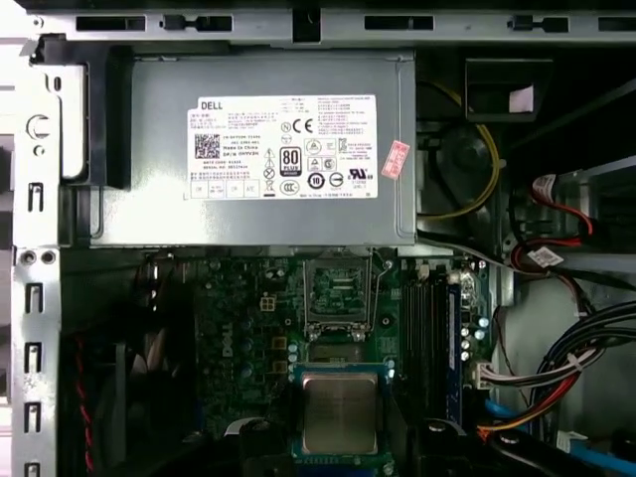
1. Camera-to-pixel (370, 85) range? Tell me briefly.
That's 161 millimetres.
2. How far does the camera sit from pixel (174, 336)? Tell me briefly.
Close to 232 millimetres.
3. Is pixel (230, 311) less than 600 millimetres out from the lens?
yep
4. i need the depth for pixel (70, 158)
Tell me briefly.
148 millimetres, roughly.
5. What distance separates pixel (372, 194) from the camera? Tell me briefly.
The camera is 161 millimetres from pixel (372, 194).
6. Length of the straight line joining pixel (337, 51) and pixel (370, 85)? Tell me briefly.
It comes to 20 millimetres.
